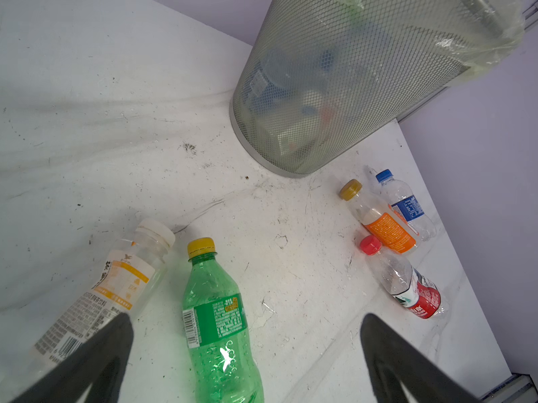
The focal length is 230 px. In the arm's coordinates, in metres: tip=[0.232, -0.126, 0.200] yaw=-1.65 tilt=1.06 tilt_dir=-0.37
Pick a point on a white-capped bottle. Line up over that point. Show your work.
White-capped bottle: pixel (134, 267)
Where the gripper would land: (166, 336)
Error right in the picture: about -0.045 m
Error up in the picture: about 0.049 m
Picture right, in the arm's axes = (cos(yaw), sin(yaw)) = (cos(-1.65), sin(-1.65)) = (-0.079, -0.997)
Picture up, in the arm's axes = (-sin(yaw), cos(yaw)) = (0.997, -0.079)
Move = error right * picture right + error up * picture up = -0.045 * (-0.079, -0.997) + 0.049 * (0.997, -0.079) = (0.052, 0.041) m
Target = tip + move = (0.232, -0.126) + (0.052, 0.041) = (0.284, -0.085) m
Length of the move = sqrt(0.052^2 + 0.041^2) = 0.066 m
Lined up to begin with (within 0.02 m)? 0.066 >= 0.02, so no
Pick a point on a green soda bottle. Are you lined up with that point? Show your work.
Green soda bottle: pixel (228, 378)
Where the gripper would land: (166, 336)
Error right in the picture: about 0.049 m
Error up in the picture: about -0.030 m
Picture right, in the arm's axes = (cos(yaw), sin(yaw)) = (cos(-1.65), sin(-1.65)) = (-0.079, -0.997)
Picture up, in the arm's axes = (-sin(yaw), cos(yaw)) = (0.997, -0.079)
Move = error right * picture right + error up * picture up = 0.049 * (-0.079, -0.997) + (-0.030) * (0.997, -0.079) = (-0.034, -0.046) m
Target = tip + move = (0.232, -0.126) + (-0.034, -0.046) = (0.198, -0.172) m
Length of the move = sqrt((-0.034)^2 + (-0.046)^2) = 0.057 m
Lined up (within 0.02 m)? 0.057 >= 0.02, so no
